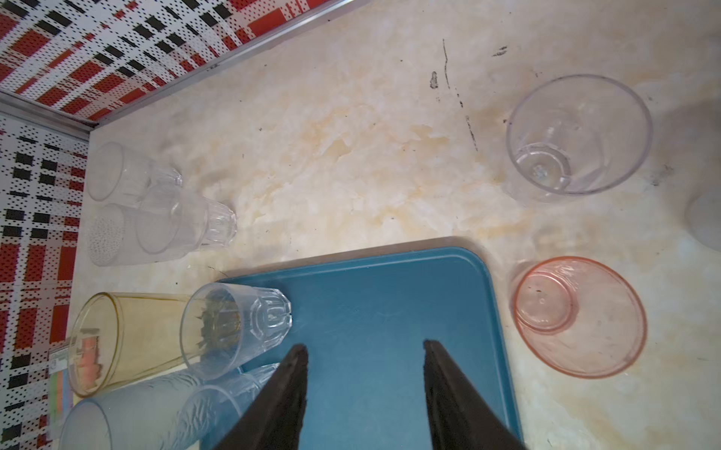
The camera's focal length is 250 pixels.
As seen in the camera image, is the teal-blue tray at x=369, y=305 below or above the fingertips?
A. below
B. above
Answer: B
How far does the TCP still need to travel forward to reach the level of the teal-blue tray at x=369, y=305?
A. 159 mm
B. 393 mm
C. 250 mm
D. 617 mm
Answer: A
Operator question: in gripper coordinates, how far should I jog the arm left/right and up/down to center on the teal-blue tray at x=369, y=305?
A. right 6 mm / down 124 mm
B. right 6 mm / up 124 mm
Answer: A
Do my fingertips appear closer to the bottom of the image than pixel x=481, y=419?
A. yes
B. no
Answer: B
